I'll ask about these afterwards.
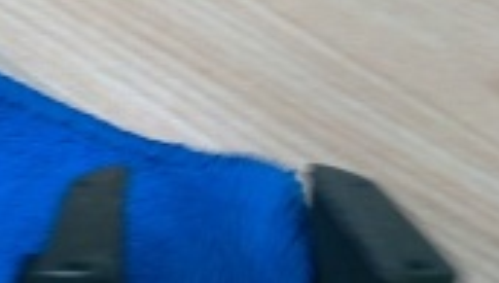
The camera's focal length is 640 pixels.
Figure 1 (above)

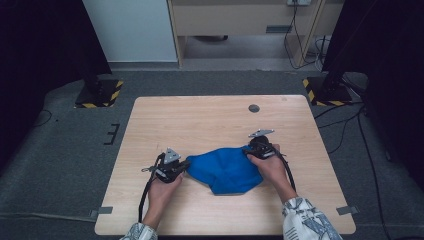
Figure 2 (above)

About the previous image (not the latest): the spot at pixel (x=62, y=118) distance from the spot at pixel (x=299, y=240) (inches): 1.7
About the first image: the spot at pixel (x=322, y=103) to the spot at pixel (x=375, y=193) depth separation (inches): 1.6
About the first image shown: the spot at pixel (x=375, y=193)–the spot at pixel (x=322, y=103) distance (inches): 1.7
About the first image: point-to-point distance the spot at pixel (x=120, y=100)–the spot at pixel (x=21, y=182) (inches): 1.4
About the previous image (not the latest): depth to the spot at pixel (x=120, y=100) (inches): 5.0
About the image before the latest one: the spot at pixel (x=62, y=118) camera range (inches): 4.1
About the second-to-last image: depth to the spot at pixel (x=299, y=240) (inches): 3.6
